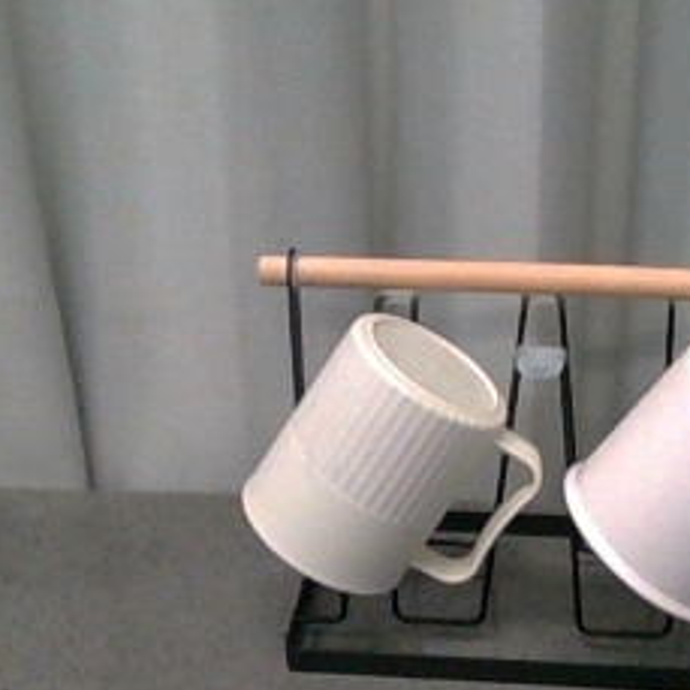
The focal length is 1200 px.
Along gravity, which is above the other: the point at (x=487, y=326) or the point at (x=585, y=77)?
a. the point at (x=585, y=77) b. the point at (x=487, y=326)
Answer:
a
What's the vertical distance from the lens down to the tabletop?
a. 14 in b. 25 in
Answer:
a
